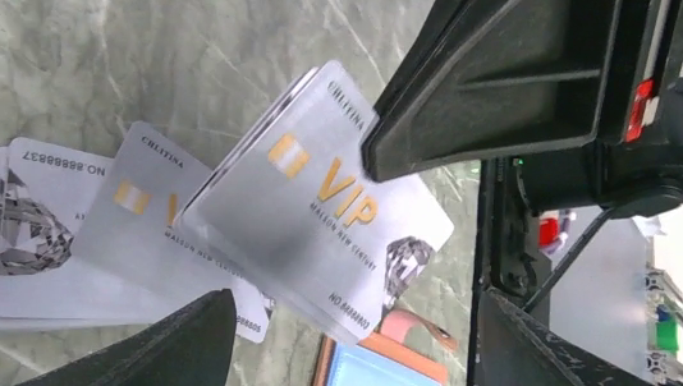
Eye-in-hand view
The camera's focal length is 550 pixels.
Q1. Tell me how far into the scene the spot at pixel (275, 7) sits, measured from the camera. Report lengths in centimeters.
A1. Looking through the camera, the spot at pixel (275, 7) is about 27.7 centimeters away.

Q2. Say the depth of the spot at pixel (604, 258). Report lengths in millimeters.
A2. Seen from the camera, the spot at pixel (604, 258) lies at a depth of 634 millimeters.

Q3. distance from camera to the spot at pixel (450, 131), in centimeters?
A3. From where the picture was taken, the spot at pixel (450, 131) is about 17.2 centimeters away.

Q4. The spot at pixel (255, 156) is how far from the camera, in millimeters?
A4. The spot at pixel (255, 156) is at a depth of 146 millimeters.

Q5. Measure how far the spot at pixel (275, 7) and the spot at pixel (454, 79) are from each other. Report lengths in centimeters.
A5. The segment joining the spot at pixel (275, 7) and the spot at pixel (454, 79) has a length of 14.1 centimeters.

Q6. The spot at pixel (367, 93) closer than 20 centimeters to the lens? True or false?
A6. False.

